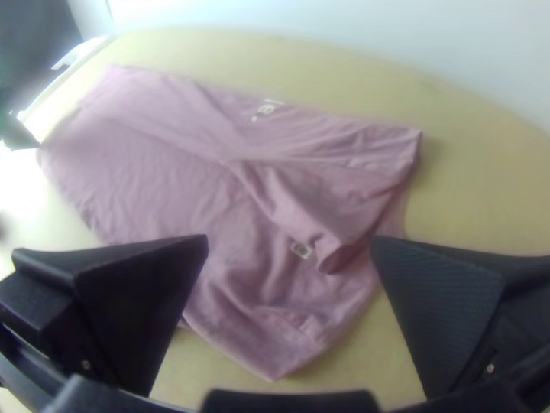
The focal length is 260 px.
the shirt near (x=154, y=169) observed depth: 30.9 cm.
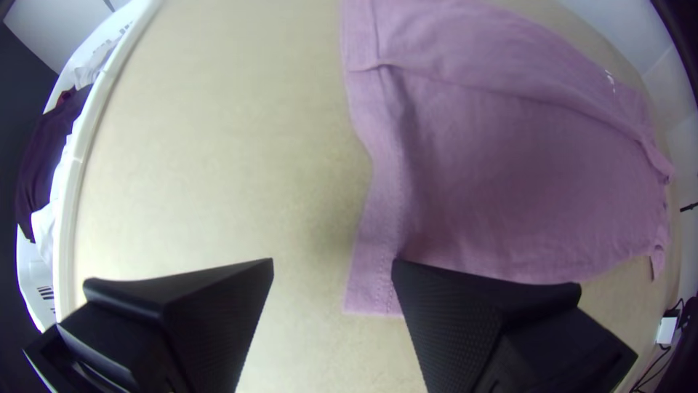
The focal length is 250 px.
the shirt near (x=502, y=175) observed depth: 14.1 cm.
